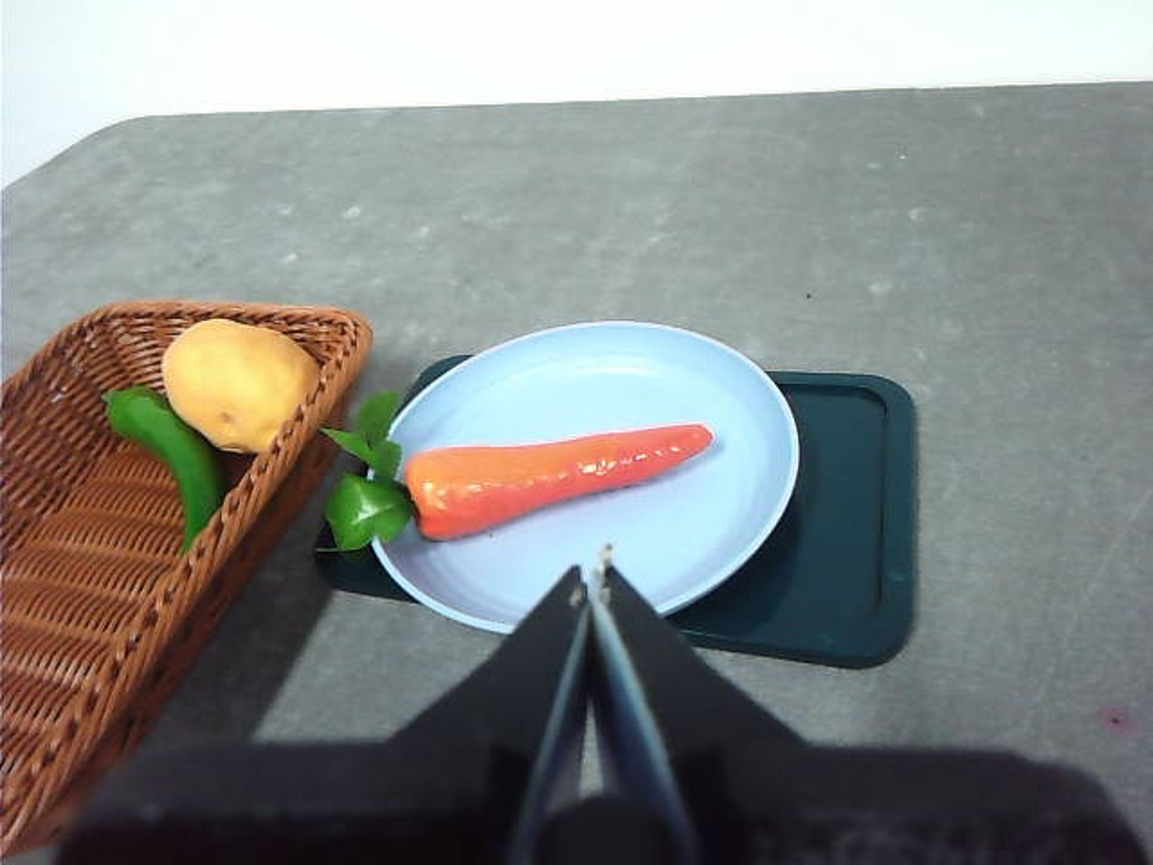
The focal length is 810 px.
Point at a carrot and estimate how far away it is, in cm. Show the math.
Position in the image: (550, 476)
Edge pixels: (412, 500), (714, 439)
Apparent size = sqrt((714 - 412)^2 + (500 - 439)^2) = 308 px
Real size ≈ 13.8 cm
Depth = focal length * real size / apparent size = 810 * 13.8 / 308 = 36.3 cm
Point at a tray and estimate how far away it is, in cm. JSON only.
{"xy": [847, 543], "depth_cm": 34.4}
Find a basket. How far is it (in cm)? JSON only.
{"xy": [108, 597], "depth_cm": 38.0}
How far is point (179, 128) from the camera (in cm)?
85.5
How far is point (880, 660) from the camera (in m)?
0.305
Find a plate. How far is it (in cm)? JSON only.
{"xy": [721, 415], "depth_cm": 39.8}
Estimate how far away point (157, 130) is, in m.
0.861
